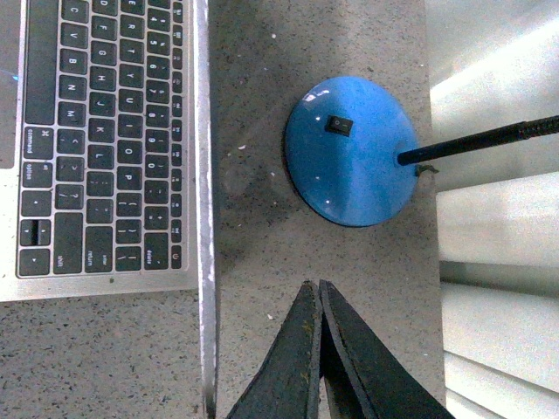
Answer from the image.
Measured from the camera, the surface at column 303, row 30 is 32.2 cm away.
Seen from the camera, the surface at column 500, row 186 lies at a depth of 30.6 cm.
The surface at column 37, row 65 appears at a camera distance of 23.0 cm.
